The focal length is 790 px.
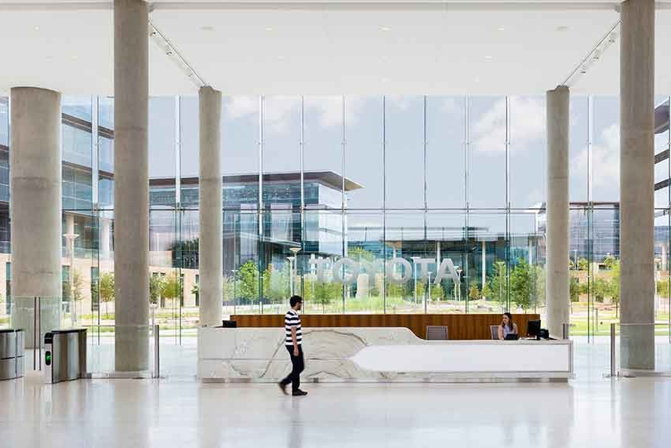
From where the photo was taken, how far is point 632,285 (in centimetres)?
1551

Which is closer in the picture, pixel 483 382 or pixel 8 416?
pixel 8 416

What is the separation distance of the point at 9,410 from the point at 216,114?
587 inches

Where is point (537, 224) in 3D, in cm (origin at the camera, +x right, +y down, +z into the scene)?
(714, 0, 2772)

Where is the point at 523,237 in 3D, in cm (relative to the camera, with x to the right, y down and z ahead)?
(665, 47, 2776)

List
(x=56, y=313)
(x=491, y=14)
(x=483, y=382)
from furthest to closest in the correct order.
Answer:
1. (x=56, y=313)
2. (x=491, y=14)
3. (x=483, y=382)

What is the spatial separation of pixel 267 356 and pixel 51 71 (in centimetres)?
1189

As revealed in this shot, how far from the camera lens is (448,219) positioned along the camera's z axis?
2801cm

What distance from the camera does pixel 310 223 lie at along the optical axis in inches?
1120

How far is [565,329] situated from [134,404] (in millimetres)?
11154

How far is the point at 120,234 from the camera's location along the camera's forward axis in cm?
1607

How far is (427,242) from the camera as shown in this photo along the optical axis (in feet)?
92.4

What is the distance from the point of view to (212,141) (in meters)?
24.9

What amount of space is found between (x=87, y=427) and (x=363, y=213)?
18993mm

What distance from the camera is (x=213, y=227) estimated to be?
81.0ft

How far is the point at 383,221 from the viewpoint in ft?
92.5

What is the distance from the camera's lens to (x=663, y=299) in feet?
90.2

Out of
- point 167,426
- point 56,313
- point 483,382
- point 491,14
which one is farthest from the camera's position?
point 56,313

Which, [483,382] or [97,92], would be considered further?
[97,92]

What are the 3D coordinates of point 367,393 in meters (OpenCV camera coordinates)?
(0.51, 2.71, 12.70)

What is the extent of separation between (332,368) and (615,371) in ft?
18.4

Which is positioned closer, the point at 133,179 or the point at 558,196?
the point at 133,179

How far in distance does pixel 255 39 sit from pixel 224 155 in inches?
393
